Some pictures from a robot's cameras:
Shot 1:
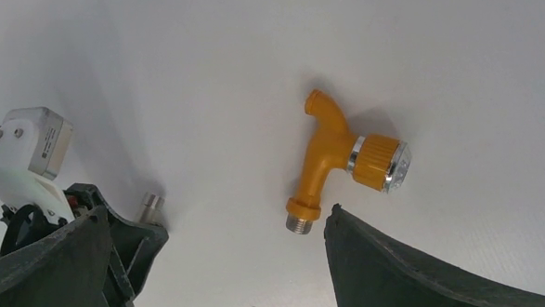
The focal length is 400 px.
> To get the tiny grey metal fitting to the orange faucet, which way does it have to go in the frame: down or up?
Up
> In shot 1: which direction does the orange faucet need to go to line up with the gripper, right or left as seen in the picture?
Left
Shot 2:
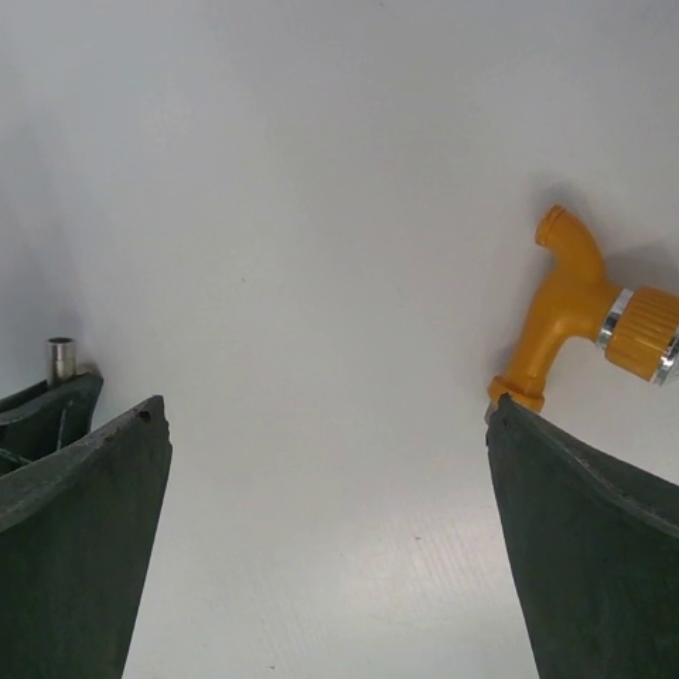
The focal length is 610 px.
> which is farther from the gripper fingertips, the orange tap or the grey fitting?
The grey fitting
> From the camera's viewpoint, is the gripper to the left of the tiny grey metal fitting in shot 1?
Yep
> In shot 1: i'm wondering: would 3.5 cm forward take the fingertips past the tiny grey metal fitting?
Nope
